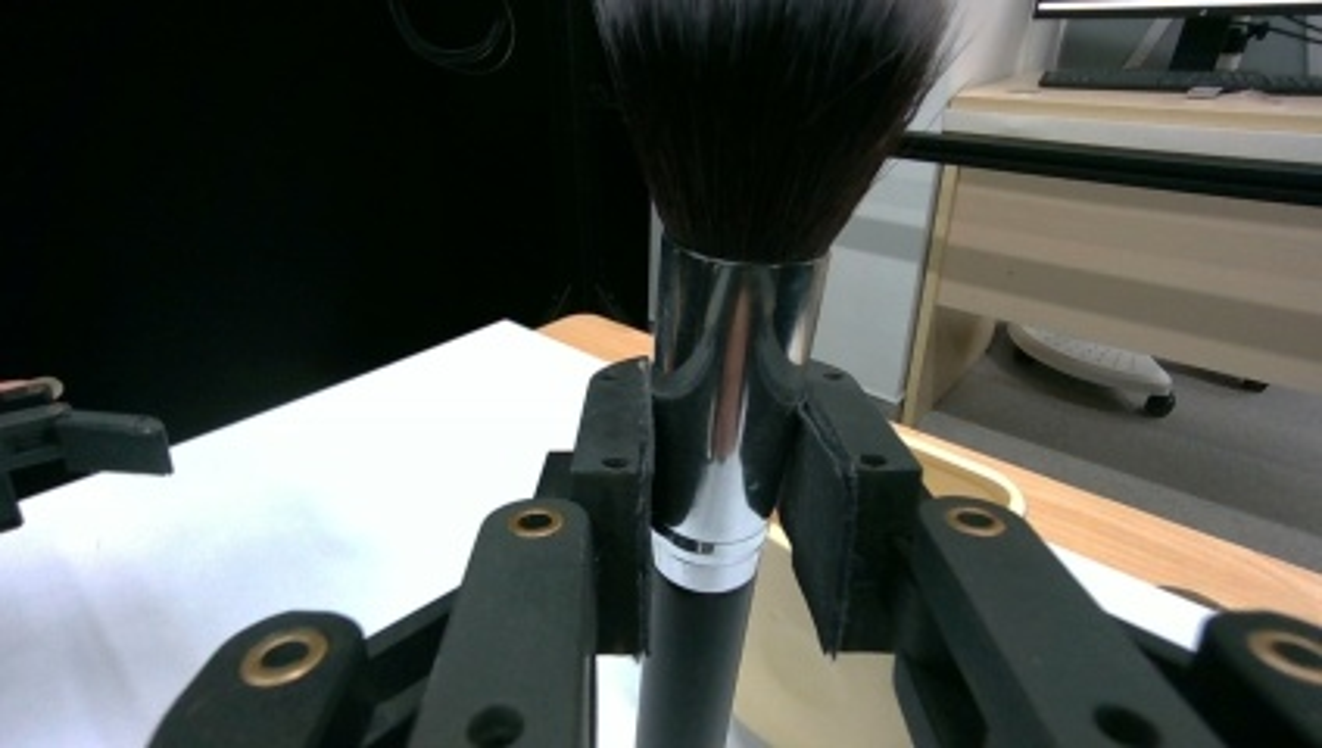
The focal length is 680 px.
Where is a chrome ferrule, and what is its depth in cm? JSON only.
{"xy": [737, 306], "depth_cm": 7.8}
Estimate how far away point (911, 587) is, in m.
0.073
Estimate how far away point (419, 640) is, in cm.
6.6
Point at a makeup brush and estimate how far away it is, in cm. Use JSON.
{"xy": [768, 85], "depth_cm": 6.2}
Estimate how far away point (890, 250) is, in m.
1.444
